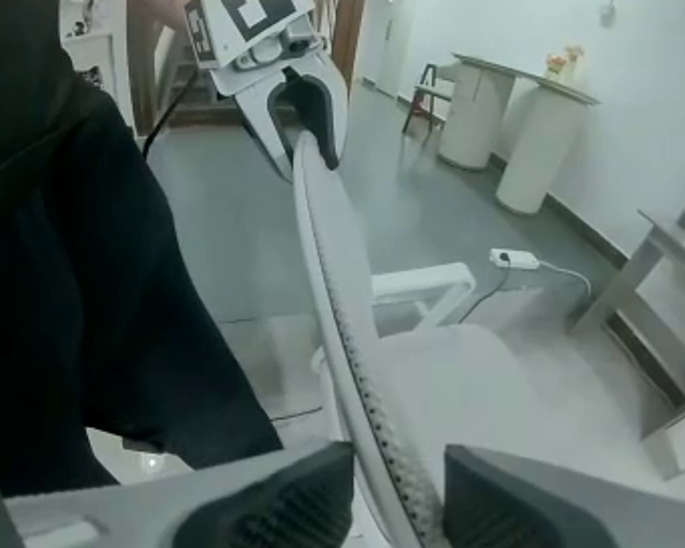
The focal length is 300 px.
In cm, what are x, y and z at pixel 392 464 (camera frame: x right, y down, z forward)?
(1.6, 6.7, 9.3)

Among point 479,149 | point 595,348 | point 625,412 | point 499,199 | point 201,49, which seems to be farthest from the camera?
point 479,149

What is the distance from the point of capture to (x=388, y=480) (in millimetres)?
91

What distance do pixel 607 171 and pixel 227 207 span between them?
2.03 m

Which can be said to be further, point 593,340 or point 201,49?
point 593,340

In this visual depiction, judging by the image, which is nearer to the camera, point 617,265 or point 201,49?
point 201,49

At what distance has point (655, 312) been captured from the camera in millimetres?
975

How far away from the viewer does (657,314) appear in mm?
969

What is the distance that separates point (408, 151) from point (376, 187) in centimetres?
78.0

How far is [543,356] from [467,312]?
518 millimetres

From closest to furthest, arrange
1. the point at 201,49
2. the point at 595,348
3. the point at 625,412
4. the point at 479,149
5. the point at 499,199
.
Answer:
the point at 201,49
the point at 625,412
the point at 595,348
the point at 499,199
the point at 479,149

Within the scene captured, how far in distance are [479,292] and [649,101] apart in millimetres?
1455

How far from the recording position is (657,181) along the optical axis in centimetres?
101.3

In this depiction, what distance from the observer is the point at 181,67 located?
7.221ft

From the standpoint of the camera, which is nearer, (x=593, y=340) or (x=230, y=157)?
(x=593, y=340)

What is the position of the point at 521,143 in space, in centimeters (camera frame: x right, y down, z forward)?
(97.4, -76.2, 145.4)

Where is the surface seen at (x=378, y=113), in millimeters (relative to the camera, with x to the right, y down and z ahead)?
(336, -1707, 3021)

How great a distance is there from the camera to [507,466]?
0.239ft

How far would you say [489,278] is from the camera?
1.11 m

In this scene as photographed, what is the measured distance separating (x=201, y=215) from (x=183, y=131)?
4.399 feet

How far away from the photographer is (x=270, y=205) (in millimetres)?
1381

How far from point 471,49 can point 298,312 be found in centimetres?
294.4

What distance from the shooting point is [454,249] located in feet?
4.06
